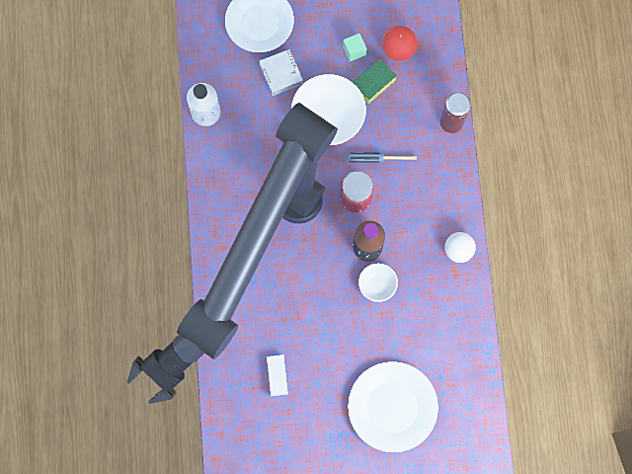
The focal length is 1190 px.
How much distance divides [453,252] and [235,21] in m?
0.735

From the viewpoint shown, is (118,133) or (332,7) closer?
(332,7)

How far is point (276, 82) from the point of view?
2.677 m

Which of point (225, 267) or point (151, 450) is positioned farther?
point (151, 450)

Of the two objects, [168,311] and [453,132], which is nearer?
[453,132]

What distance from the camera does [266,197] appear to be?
223.5 cm

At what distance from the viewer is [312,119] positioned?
2222mm

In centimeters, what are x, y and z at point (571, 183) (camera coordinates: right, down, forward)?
(72.8, -15.4, 338.4)

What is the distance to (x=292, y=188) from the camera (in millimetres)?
2242

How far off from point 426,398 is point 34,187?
56.10 inches

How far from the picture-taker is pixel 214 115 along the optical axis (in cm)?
263.8

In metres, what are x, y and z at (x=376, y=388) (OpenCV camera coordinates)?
(0.130, 0.326, 2.548)

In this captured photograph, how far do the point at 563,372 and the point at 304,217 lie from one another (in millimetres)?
1056

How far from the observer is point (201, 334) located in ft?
7.353

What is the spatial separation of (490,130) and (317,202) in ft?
3.217

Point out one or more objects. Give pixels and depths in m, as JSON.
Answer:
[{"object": "can", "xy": [454, 113], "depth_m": 2.550}, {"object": "plate", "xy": [259, 24], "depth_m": 2.732}]

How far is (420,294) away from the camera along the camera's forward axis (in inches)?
102.26

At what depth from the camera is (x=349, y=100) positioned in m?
2.682
